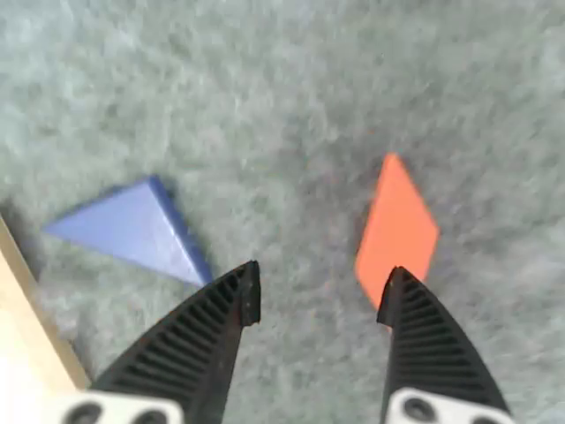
Relative to the camera, the surface at column 85, row 338 sits at a depth of 16.1 centimeters.
From the viewpoint of this photo, the orange parallelogram @ column 397, row 231 is 15.1 centimeters away.
The Euclidean distance from the orange parallelogram @ column 397, row 231 to the dark blue triangle @ column 133, row 228 measures 9.8 centimeters.
